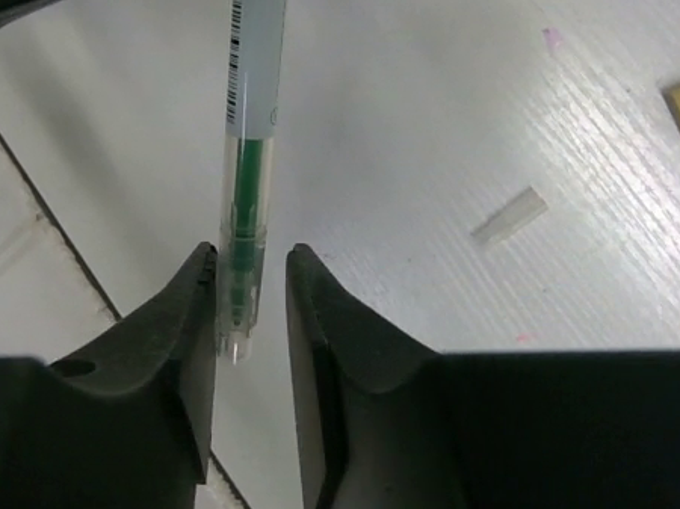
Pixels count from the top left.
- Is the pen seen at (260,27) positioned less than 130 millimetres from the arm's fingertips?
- yes
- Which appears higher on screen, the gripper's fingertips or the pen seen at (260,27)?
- the pen seen at (260,27)
